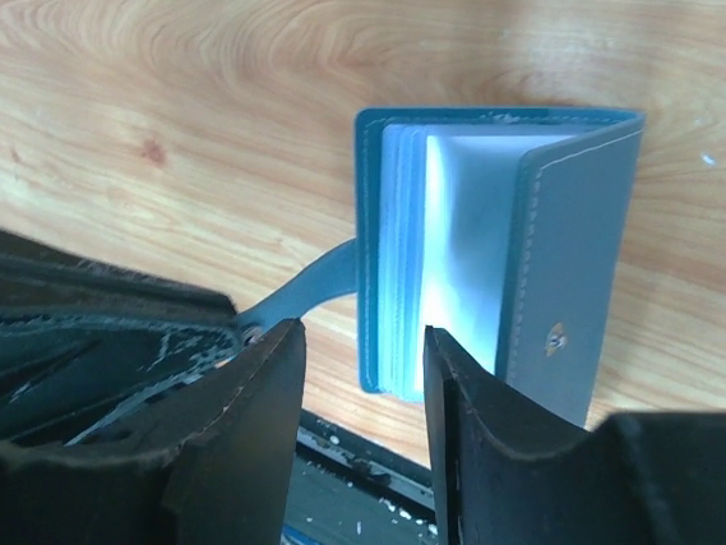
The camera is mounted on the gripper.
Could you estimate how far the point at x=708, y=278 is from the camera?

about 16.1cm

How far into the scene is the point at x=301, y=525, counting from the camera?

about 32.2cm

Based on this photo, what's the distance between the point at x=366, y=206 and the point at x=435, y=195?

about 2.1cm

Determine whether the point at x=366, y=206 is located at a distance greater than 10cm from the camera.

yep

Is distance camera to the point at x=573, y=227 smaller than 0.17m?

yep

